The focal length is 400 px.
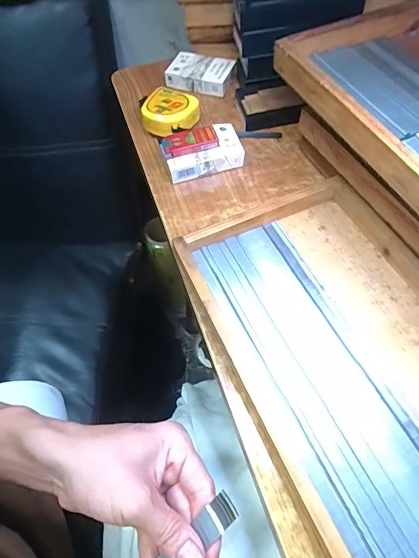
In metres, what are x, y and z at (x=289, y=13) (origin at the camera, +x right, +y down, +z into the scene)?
(0.094, -0.315, 0.470)

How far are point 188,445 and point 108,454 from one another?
0.061 meters

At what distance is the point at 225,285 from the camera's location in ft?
1.272

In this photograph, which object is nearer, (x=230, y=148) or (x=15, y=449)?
(x=15, y=449)

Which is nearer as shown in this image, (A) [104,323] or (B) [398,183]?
(B) [398,183]

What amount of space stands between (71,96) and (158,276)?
519 mm

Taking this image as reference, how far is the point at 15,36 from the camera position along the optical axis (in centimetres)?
66.8

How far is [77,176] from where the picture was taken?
35.60 inches

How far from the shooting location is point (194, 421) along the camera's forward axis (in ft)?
1.544

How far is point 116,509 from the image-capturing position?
0.261 metres

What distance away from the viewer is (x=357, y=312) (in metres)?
0.367

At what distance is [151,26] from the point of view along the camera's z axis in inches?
28.92

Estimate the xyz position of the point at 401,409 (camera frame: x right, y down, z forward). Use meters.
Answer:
(0.153, 0.104, 0.318)

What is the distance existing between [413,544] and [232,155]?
0.397 meters

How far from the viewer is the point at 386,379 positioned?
1.085 feet

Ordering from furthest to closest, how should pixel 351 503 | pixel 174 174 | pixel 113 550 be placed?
1. pixel 174 174
2. pixel 113 550
3. pixel 351 503

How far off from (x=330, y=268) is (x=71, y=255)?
2.180 feet

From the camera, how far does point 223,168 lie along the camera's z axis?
0.473 metres

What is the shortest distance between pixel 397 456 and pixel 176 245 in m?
0.261

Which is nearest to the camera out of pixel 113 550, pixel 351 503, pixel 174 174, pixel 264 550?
pixel 351 503

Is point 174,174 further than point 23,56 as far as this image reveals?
No

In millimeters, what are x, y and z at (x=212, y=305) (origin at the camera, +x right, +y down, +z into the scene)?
(2, 24, 360)

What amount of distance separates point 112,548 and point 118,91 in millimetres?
567
